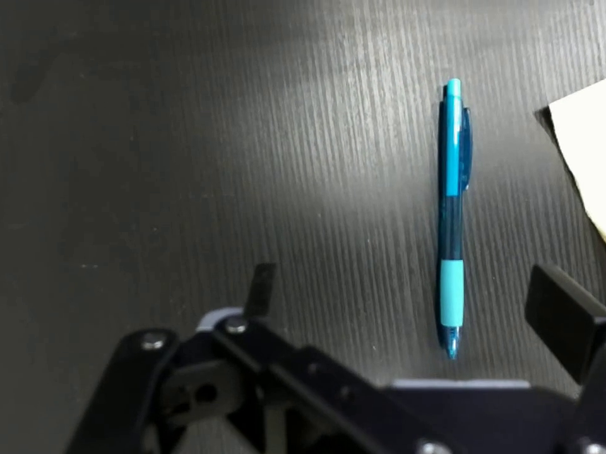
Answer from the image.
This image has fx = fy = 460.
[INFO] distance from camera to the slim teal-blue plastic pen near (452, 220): 9 inches.
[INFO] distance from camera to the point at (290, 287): 9 inches.
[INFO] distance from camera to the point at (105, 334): 9 inches.
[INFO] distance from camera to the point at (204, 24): 9 inches.
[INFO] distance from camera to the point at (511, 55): 9 inches.
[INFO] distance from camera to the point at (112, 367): 4 inches.
